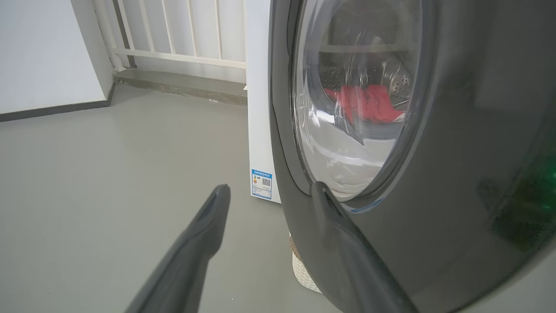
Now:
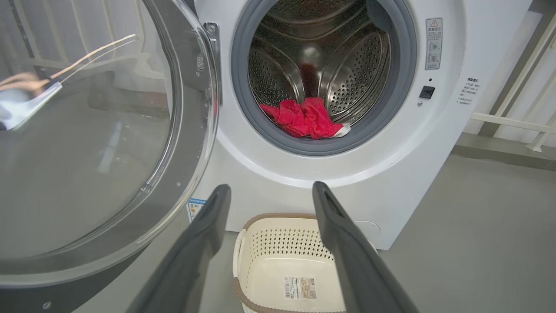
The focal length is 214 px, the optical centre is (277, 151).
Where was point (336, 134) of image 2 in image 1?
[396, 119]
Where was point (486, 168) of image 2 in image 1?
out of view
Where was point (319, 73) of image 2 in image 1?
[383, 63]
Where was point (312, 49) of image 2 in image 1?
[379, 39]
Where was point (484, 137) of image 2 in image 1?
out of view
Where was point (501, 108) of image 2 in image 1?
out of view
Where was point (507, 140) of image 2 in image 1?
out of view
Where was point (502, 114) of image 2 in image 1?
out of view
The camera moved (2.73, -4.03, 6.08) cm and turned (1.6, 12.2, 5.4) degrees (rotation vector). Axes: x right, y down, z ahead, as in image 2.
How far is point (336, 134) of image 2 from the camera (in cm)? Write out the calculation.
In image 1: (396, 119)
Lens distortion: small
With the camera's turn undone = (396, 119) rotated by (-1.6, -12.2, -5.4) degrees = (339, 120)
Disparity in y = 120 - 134 = -14 px
Pixels from centre = 120 - 151 = -31 px
Depth = (focal length × move down - pixels from centre × move ahead) / disparity = (214 × (-4.03) - (-31) × 6.08) / (-14) = (-862.42 - (-188.48)) / (-14) = -673.94 / (-14) = 48.1 cm
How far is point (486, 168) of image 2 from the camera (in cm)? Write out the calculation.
In image 1: out of view, so can't triangulate
Estimated depth ≈ 110.6 cm
